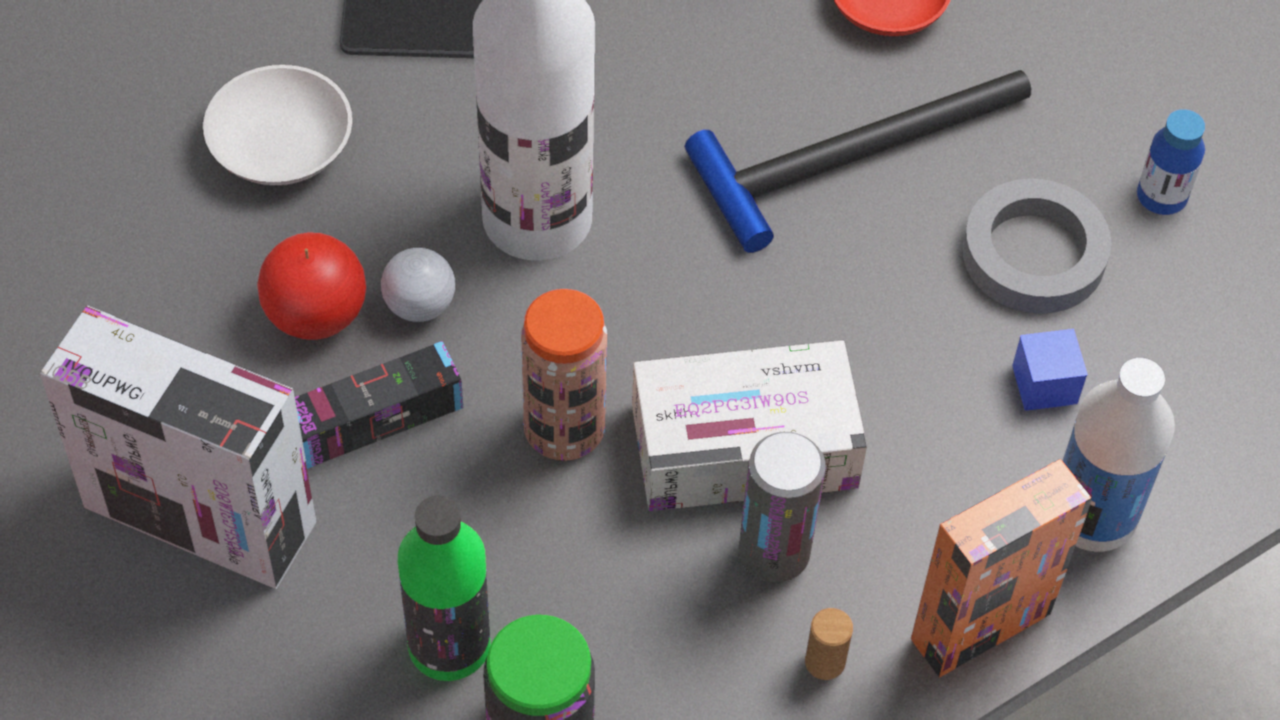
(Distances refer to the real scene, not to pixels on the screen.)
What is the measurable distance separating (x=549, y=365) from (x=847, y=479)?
25.0 cm

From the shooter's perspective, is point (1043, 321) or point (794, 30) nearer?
point (1043, 321)

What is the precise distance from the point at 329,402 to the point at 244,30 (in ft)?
1.337

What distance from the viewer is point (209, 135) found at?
1.996 m

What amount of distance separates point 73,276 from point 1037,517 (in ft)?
2.577

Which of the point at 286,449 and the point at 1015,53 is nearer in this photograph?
the point at 286,449

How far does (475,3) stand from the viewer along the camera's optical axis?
2.103 metres

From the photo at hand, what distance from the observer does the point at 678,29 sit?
2.104 m

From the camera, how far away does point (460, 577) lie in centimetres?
165.9

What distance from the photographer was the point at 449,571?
5.422 feet

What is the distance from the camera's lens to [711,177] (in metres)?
1.993

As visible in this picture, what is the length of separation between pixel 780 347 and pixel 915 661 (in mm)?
254

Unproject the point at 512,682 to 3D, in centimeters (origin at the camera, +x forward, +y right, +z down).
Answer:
(165.8, -8.5, 21.4)

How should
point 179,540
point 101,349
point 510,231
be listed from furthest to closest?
point 510,231, point 179,540, point 101,349

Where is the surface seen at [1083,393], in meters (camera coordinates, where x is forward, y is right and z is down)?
(1.916, 0.341, 0.026)

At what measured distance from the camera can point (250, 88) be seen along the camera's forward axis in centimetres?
203.4

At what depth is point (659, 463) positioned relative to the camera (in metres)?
1.803
